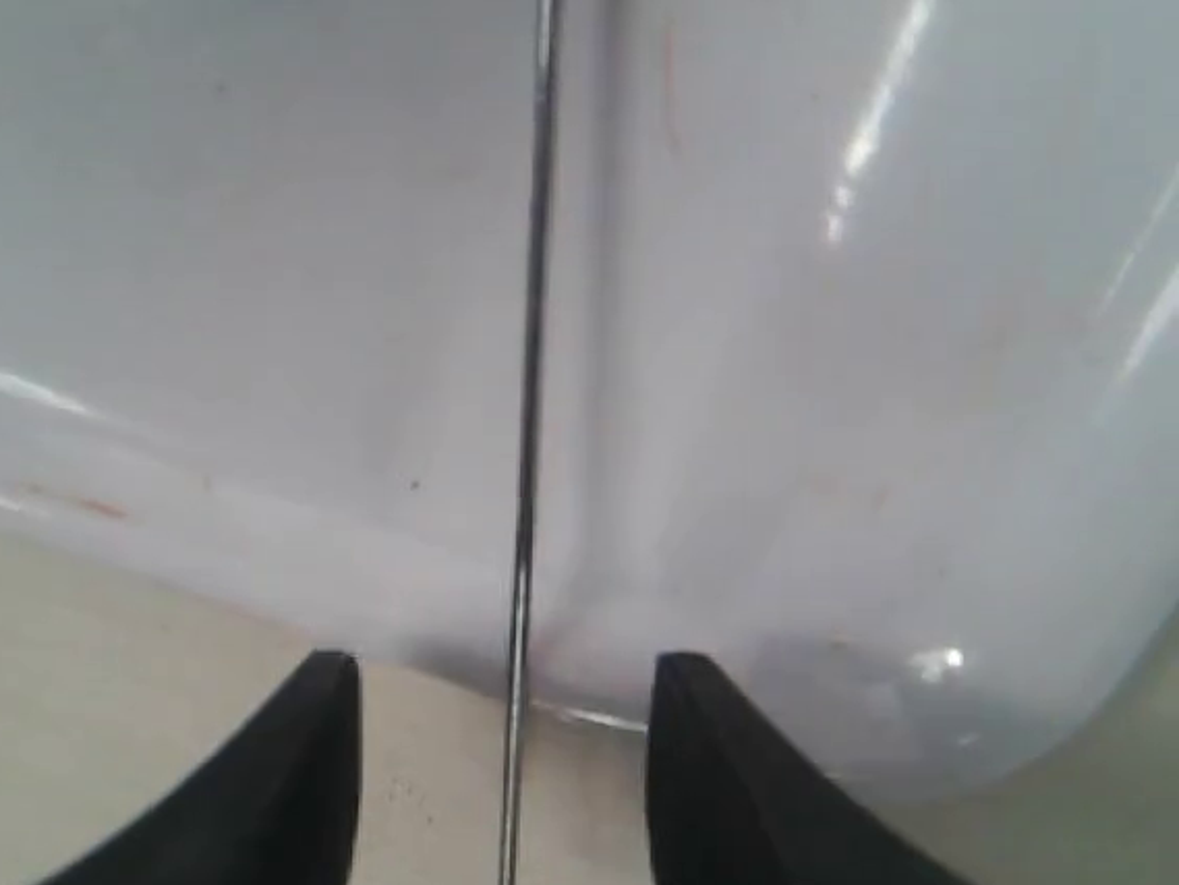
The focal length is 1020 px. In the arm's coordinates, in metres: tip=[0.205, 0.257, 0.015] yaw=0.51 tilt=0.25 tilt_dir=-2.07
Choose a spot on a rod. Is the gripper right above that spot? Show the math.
Rod: pixel (527, 486)
Going straight down, the gripper lands at: (538, 625)
Gap right in the image ≈ -0.003 m
Gap up in the image ≈ 0.020 m
Image right, in the arm's axes = (cos(yaw), sin(yaw)) = (cos(0.51), sin(0.51)) = (0.873, 0.488)
Image up, in the arm's axes = (-sin(yaw), cos(yaw)) = (-0.488, 0.873)
Move = gap right * image right + gap up * image up = -0.003 * (0.873, 0.488) + 0.020 * (-0.488, 0.873) = (-0.012, 0.016) m
Target = tip + move = (0.205, 0.257) + (-0.012, 0.016) = (0.193, 0.273) m
Distance to move = sqrt((-0.012)^2 + 0.016^2) = 0.02000 m
Lined up (within 0.02 m)? 0.02000 >= 0.02, so no
